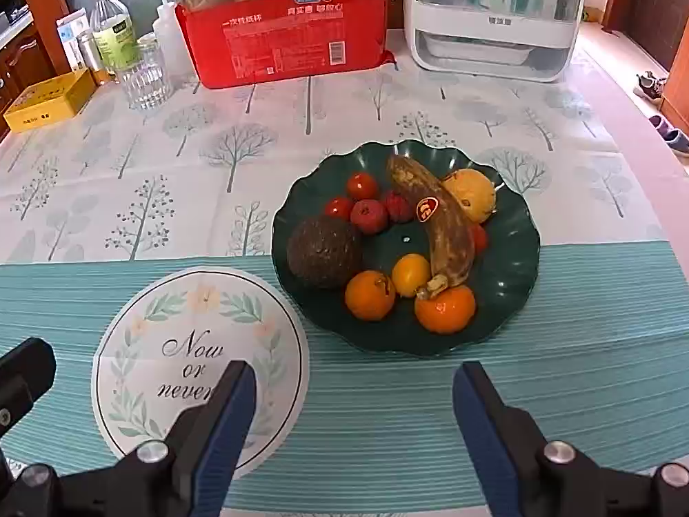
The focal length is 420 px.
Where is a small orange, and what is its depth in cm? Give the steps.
Pixel: (370, 293)
Edge pixels: (345, 295), (395, 295)
Size in the image = 395 - 345 = 50 px
True size ≈ 3.9 cm
Distance from the camera = focal length * true size / size in the image = 420 * 3.9 / 50 = 32.8 cm
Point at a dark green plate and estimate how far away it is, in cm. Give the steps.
Pixel: (503, 274)
Edge pixels: (273, 236), (538, 257)
Size in the image = sqrt((538 - 273)^2 + (257 - 236)^2) = 266 px
True size ≈ 23.8 cm
Distance from the camera = focal length * true size / size in the image = 420 * 23.8 / 266 = 37.6 cm
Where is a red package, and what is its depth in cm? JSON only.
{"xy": [327, 28], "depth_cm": 51.9}
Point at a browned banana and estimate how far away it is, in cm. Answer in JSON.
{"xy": [442, 215], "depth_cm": 33.1}
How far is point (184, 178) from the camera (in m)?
0.470
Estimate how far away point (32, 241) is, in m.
0.427
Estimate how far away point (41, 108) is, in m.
0.568
